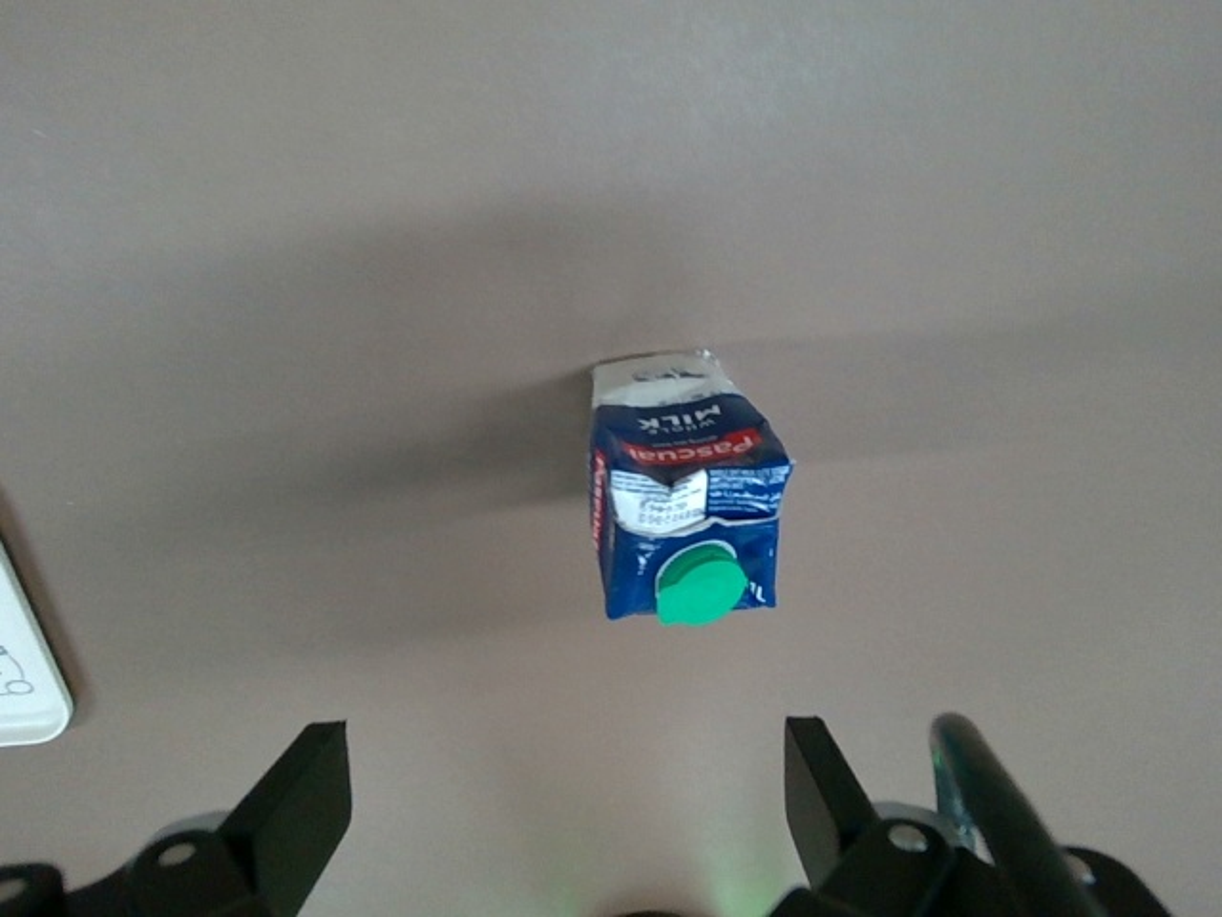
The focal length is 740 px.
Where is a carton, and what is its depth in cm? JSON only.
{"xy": [684, 512], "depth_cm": 25.7}
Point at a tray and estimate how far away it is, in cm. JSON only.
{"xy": [25, 669], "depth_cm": 52.3}
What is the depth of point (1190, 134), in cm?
39.7
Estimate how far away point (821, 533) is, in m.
0.492
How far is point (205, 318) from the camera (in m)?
0.432
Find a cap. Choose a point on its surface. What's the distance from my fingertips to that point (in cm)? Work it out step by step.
Where the fingertips would meet: at (567, 730), depth ~ 16.4 cm
Cap: at (695, 587), depth ~ 26.5 cm
Ahead = object depth - fingertip depth = 26.5 - 16.4 = 10.1 cm
Right of the fingertips ~ 3.9 cm
Down from the fingertips ~ -1.5 cm
Total distance = sqrt(ahead**2 + right**2 + down**2) = sqrt(10.1**2 + 3.9**2 + (-1.5)**2) = 10.9 cm
